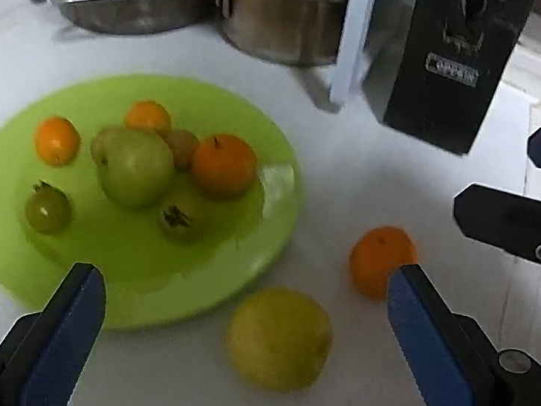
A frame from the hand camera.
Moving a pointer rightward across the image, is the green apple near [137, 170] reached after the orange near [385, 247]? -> no
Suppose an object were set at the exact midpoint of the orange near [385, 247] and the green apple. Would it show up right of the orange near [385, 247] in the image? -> no
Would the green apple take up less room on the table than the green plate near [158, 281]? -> yes
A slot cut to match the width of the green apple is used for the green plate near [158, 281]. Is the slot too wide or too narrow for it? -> too narrow
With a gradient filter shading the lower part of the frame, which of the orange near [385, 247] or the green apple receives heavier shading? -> the orange
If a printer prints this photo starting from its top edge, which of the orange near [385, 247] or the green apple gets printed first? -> the green apple
